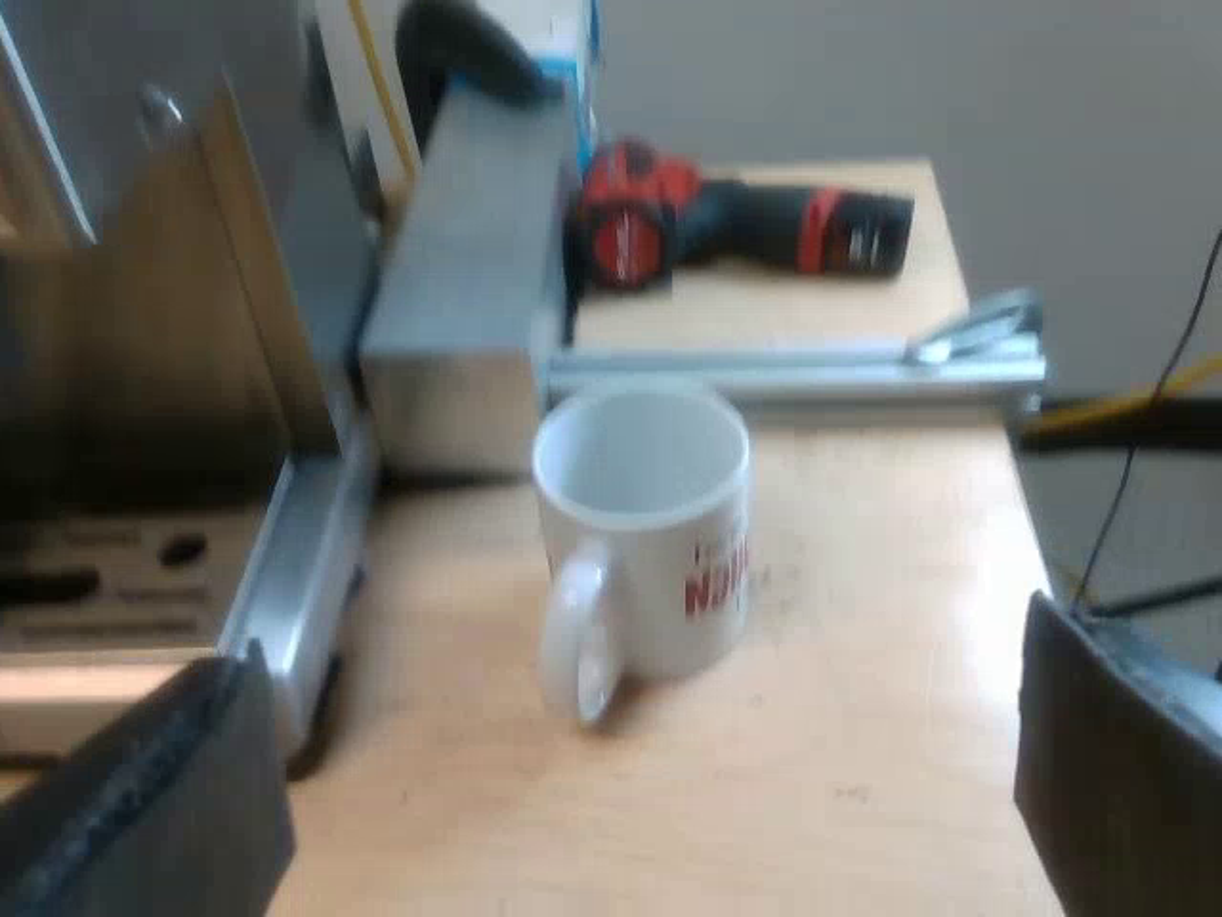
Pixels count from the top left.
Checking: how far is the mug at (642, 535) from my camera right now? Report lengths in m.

roughly 0.405 m

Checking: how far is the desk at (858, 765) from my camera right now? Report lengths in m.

roughly 0.433 m

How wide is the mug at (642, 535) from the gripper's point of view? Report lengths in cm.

roughly 7.6 cm

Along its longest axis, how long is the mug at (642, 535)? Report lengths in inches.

roughly 4.6 in

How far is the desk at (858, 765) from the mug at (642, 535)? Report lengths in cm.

roughly 12.1 cm

